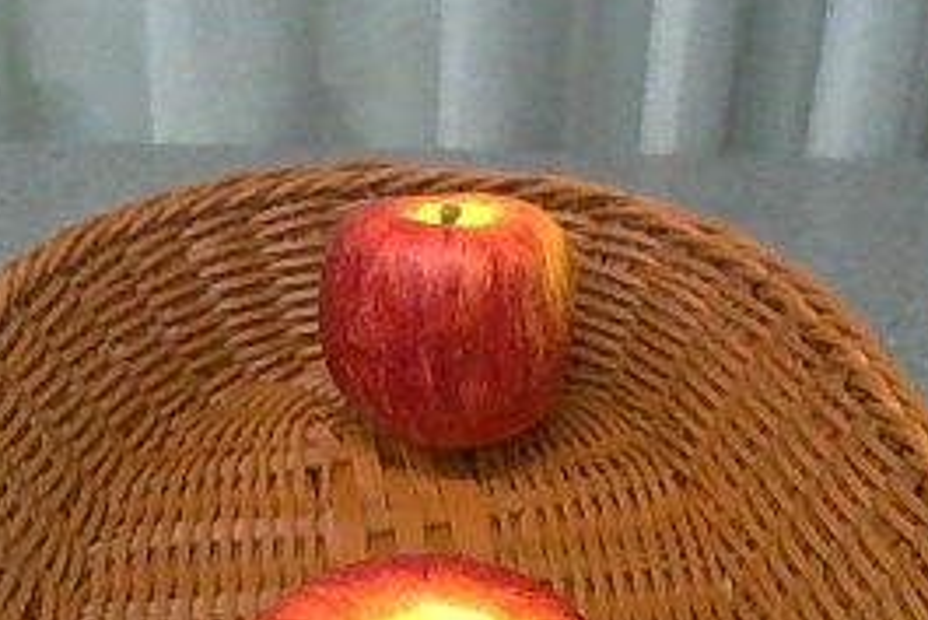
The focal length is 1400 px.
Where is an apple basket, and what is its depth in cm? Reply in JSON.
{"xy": [113, 453], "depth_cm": 39.2}
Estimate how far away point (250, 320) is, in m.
0.443
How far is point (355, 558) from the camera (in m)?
0.360
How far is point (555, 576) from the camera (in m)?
0.354
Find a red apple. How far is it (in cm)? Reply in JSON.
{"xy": [446, 288], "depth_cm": 35.7}
